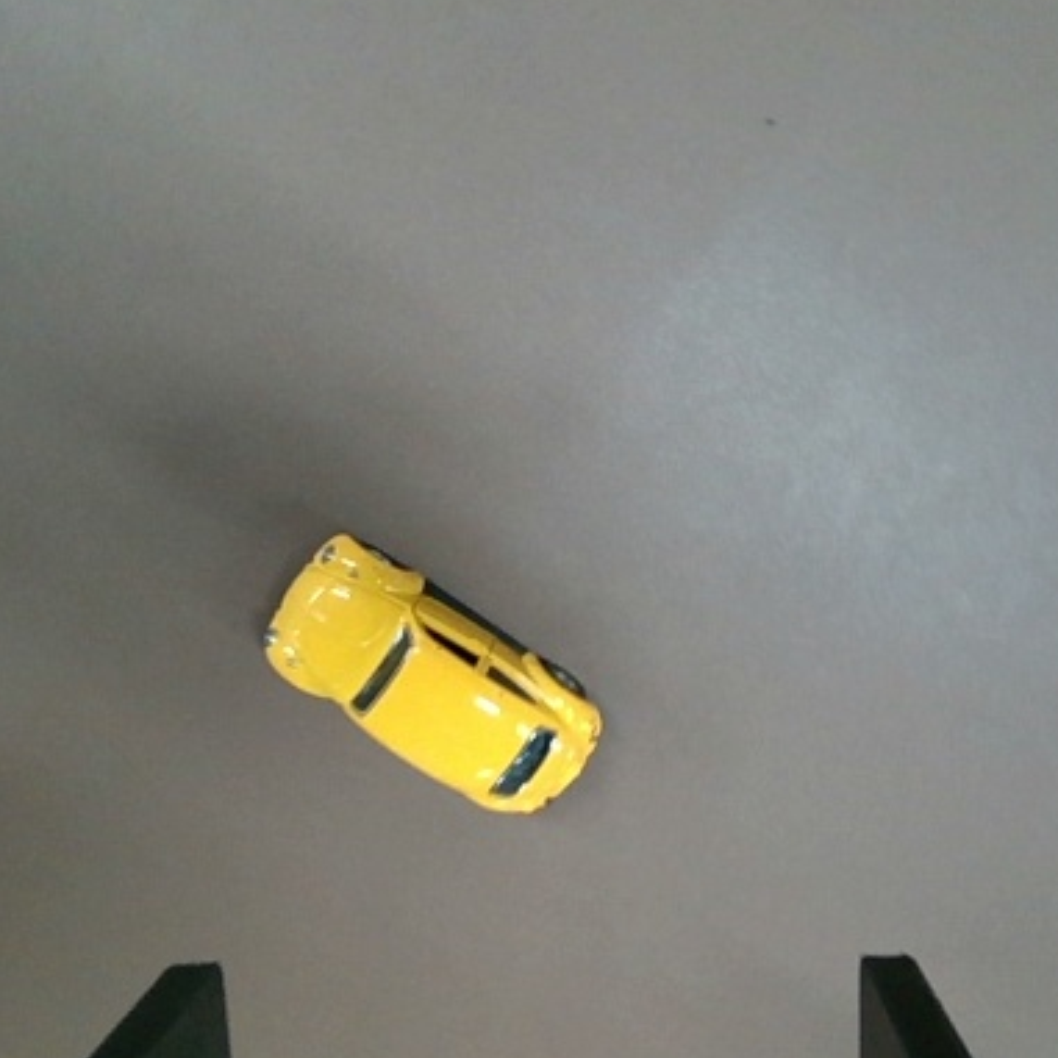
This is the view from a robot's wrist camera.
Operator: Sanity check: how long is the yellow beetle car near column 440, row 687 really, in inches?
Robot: 4
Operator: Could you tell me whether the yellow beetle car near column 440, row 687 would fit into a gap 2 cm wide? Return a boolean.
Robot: false
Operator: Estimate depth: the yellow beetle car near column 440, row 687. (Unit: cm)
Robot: 30
